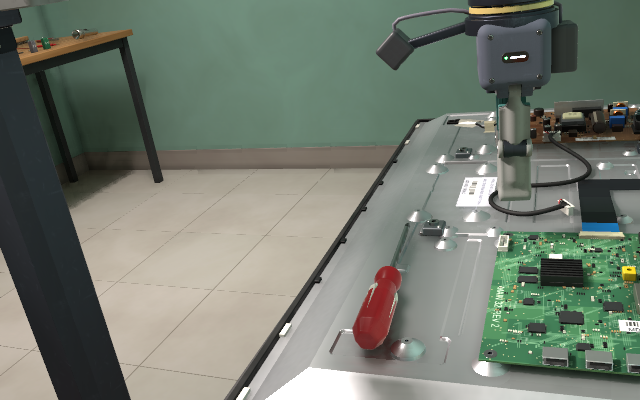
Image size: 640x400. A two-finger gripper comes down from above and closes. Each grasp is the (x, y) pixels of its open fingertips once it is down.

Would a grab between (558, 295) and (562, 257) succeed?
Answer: Yes

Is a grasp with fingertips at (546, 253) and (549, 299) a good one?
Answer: Yes

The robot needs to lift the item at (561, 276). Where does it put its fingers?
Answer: [[525, 273], [599, 276]]

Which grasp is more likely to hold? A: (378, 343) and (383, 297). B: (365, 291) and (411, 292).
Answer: B

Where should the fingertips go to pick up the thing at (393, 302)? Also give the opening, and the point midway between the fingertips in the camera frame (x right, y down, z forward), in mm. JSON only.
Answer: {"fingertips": [[355, 312], [410, 316]], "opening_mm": 44, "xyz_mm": [48, 87, 468]}

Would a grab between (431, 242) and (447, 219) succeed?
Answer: Yes

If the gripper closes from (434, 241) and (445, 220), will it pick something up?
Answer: Yes

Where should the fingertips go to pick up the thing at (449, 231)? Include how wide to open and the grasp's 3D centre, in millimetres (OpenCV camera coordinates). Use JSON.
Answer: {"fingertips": [[423, 245], [451, 217]], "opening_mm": 64, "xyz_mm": [114, 30, 592]}

